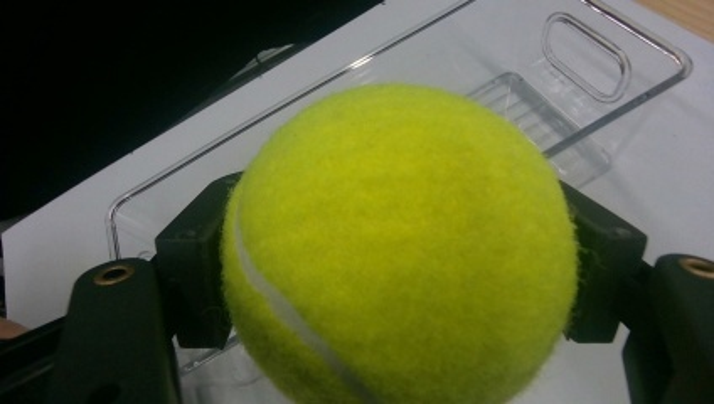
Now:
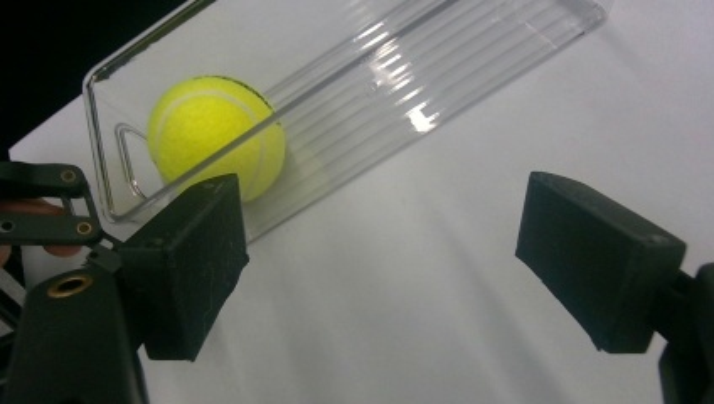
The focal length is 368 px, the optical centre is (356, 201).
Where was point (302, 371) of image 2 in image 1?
out of view
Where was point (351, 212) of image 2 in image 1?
hidden
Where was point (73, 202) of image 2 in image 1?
moved
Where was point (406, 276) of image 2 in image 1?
out of view
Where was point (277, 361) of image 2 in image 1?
out of view
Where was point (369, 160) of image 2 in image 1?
hidden
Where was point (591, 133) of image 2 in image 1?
hidden
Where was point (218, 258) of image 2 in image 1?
on the gripper
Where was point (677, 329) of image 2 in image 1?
on the gripper
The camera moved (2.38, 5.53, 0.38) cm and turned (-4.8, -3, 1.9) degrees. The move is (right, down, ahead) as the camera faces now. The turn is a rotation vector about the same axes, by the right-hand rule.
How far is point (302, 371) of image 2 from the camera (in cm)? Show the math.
Match in image 1: out of view, so can't triangulate
Depth by eye ≈ 17.5 cm
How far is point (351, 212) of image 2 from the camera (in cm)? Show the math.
Match in image 1: hidden, so can't triangulate
Depth by eye ≈ 19.9 cm
